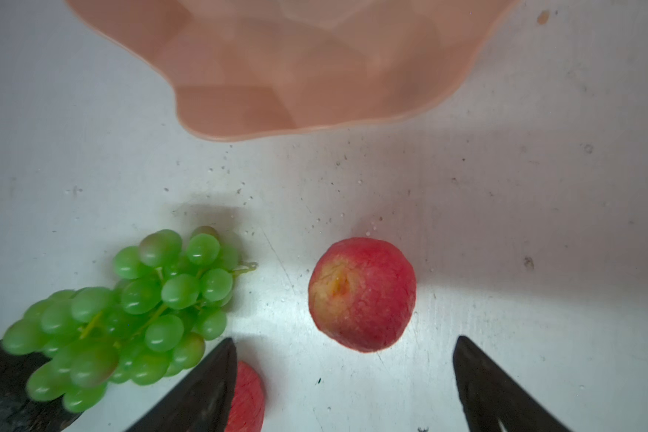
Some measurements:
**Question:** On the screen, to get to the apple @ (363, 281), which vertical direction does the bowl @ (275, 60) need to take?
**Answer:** down

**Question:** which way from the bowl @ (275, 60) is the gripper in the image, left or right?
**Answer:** right

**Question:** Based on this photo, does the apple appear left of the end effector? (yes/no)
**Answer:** No.

